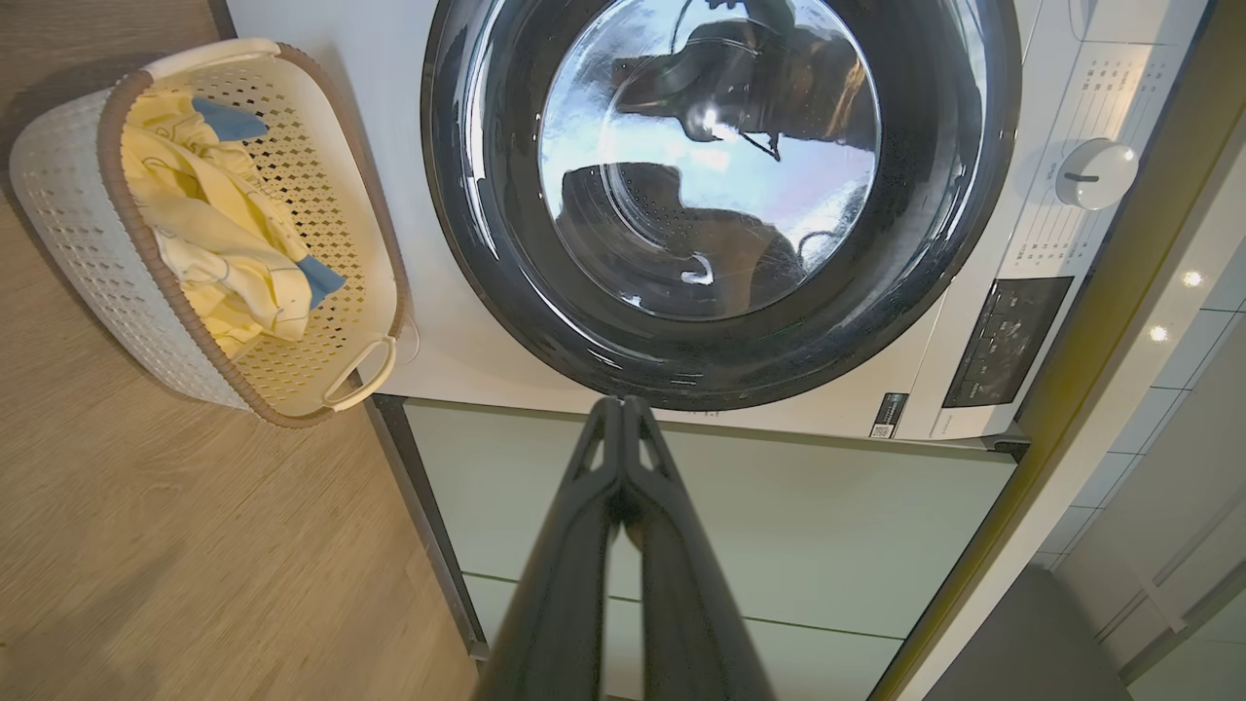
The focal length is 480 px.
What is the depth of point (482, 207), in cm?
44.9
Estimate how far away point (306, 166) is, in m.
0.468
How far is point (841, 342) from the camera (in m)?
0.443
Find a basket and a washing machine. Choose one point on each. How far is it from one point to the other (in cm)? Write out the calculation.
Basket: at (253, 74), depth ≈ 37.7 cm
Washing machine: at (754, 205), depth ≈ 44.2 cm
Difference across the image ≈ 43.8 cm
Depth difference = 44.2 - 37.7 = 6.5 cm
Distance = √(difference across the image² + depth difference²) = √(43.8² + 6.5²) = 44.3 cm
